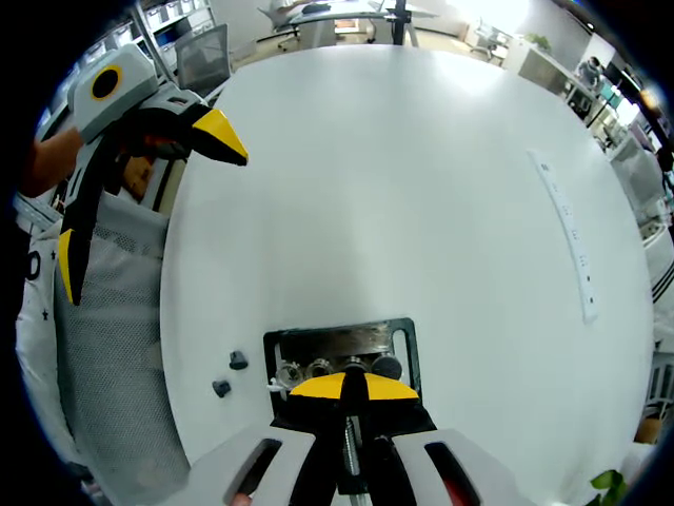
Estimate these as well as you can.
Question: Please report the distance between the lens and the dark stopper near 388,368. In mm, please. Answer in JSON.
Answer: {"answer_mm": 126}

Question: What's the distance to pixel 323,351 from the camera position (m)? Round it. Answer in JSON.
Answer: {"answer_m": 0.15}

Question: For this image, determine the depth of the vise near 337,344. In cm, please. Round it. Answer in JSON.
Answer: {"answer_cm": 15}

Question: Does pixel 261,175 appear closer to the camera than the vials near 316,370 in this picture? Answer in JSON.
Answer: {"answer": false}

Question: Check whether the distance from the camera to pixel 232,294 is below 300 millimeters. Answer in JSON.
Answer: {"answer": true}

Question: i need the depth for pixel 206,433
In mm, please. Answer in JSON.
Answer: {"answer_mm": 163}

